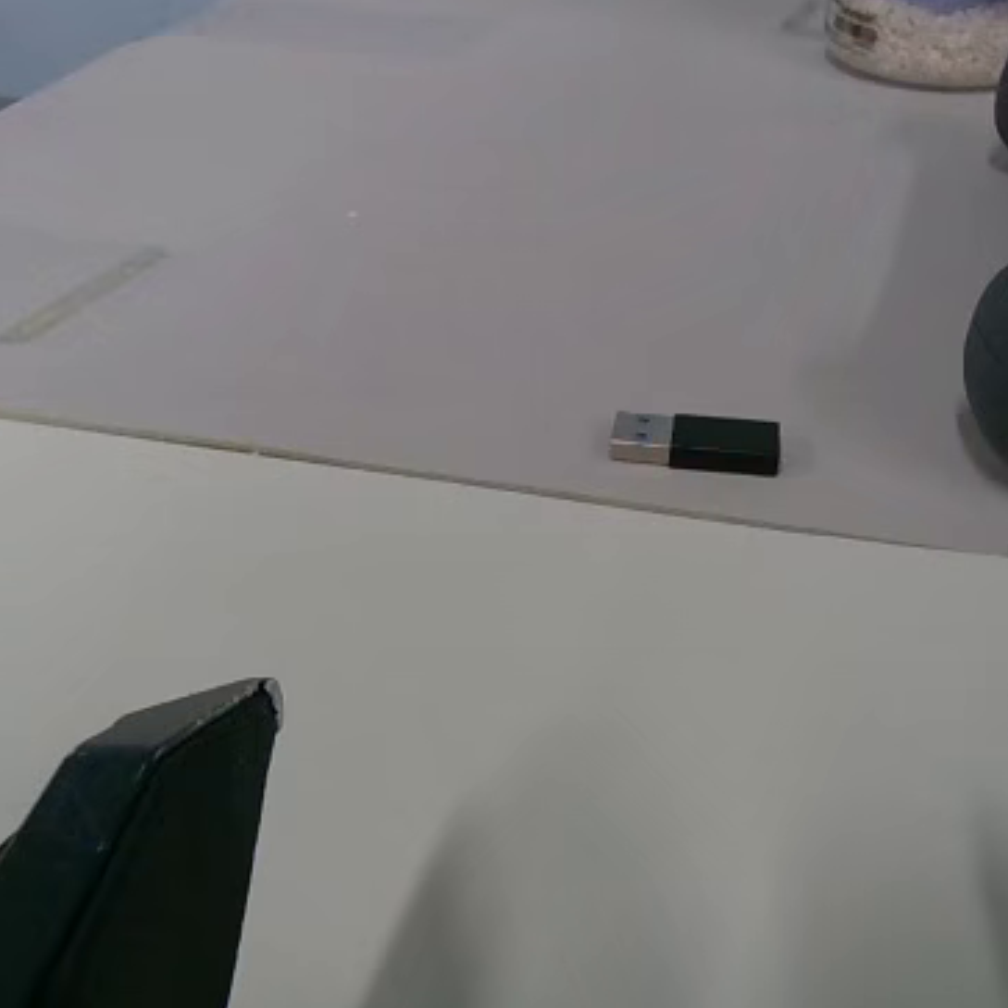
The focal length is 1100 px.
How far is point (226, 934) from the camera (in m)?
0.08
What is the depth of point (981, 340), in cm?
20.3
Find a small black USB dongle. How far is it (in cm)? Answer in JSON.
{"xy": [648, 437], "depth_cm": 21.4}
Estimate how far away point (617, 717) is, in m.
0.16
